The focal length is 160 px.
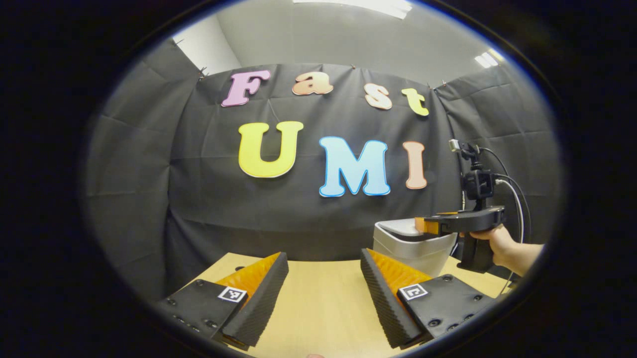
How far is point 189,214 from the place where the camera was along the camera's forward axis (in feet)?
2.279

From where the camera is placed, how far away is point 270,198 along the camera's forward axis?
2.489 feet

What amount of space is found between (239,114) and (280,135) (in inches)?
12.36

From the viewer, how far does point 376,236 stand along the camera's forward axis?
0.457 metres

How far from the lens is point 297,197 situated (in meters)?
0.772

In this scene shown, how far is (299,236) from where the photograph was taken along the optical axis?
76.0cm

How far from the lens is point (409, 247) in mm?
293

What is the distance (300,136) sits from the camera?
0.798 m

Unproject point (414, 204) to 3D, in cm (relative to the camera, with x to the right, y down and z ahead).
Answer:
(59.0, 14.3, 84.1)

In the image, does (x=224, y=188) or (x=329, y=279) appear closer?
(x=329, y=279)

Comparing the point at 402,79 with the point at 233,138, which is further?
the point at 402,79

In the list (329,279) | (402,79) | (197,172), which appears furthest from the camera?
(402,79)

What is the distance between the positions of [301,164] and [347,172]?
0.770 feet

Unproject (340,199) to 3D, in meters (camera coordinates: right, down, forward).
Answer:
(0.114, 0.089, 0.791)

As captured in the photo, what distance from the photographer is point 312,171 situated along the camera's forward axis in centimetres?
79.0

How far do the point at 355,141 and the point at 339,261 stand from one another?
28.78 inches

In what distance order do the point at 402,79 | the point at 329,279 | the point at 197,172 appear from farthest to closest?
the point at 402,79
the point at 197,172
the point at 329,279

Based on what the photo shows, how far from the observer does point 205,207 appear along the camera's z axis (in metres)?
0.714

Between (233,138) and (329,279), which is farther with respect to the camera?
(233,138)

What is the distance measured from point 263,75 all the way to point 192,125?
0.607m

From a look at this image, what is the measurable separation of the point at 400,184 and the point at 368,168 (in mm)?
235

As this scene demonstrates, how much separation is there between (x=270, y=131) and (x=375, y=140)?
1.940ft

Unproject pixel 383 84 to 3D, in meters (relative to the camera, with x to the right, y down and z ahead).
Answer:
(0.489, -0.832, 0.892)
